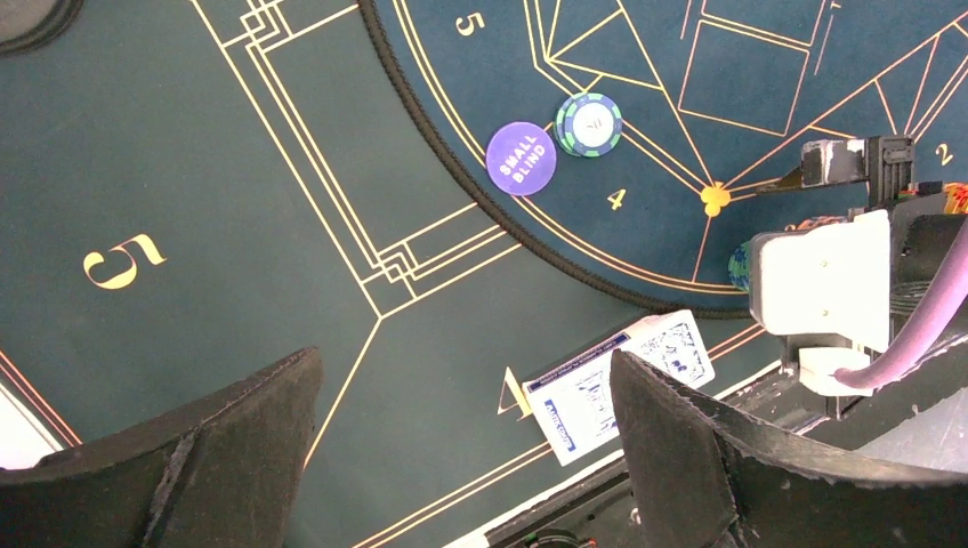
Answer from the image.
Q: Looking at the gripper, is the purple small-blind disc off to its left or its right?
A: Right
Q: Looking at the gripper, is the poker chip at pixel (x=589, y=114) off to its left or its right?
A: Right
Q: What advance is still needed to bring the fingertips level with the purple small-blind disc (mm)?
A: Around 194 millimetres
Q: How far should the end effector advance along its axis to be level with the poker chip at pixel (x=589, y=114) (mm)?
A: Around 209 millimetres
